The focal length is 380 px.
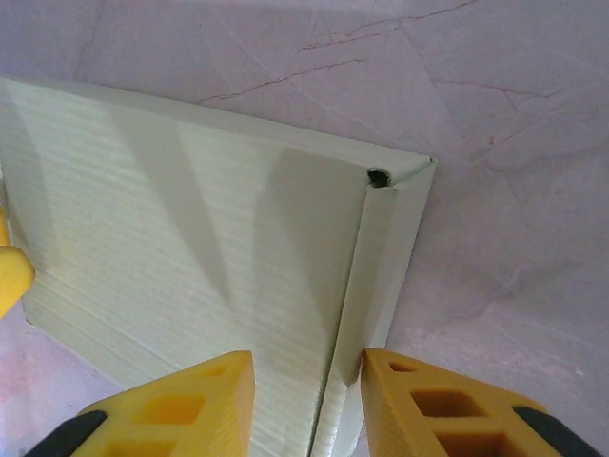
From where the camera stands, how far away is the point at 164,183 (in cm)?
9.8

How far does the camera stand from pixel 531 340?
10.2 cm

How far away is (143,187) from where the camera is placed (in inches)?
4.05

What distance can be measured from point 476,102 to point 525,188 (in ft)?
0.08

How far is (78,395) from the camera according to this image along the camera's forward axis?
0.27 metres

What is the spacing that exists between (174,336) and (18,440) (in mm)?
391

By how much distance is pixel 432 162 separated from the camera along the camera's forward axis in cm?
9.8

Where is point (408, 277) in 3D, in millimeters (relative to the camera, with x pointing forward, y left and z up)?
(115, -33, -15)

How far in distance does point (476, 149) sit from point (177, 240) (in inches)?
3.24

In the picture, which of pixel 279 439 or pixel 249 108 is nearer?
pixel 279 439

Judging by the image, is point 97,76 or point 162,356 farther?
point 97,76

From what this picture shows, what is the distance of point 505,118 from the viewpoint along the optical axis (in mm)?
91

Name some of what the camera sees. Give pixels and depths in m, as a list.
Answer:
- box (200, 248): 0.098 m

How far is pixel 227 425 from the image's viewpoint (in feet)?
0.22

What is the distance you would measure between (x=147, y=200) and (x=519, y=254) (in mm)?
101

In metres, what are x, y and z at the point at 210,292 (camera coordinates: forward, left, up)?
(0.101, 0.024, -0.017)

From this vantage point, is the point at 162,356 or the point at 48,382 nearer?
the point at 162,356

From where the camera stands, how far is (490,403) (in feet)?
0.21
